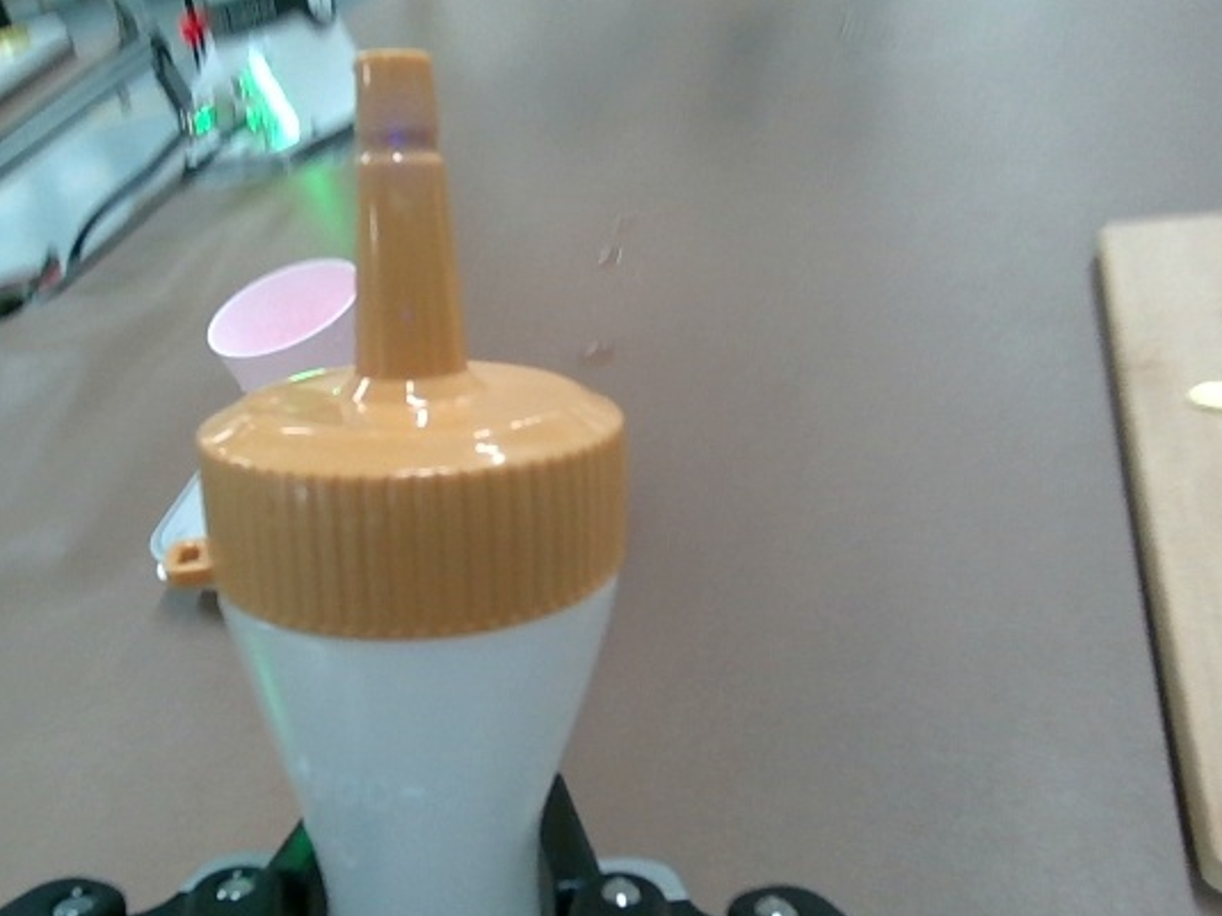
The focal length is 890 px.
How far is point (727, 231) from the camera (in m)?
0.56
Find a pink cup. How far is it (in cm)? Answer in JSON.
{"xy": [286, 325], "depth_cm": 41.2}
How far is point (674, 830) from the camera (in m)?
0.31
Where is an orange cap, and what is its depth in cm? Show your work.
Pixel: (412, 494)
Edges: (390, 53), (422, 635)
Size in the image = sqrt((422 - 390)^2 + (635 - 53)^2) = 583 px
Actual size ≈ 6.4 cm
Depth = focal length * actual size / size in the image = 890 * 6.4 / 583 = 9.8 cm
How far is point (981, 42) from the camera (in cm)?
64.2
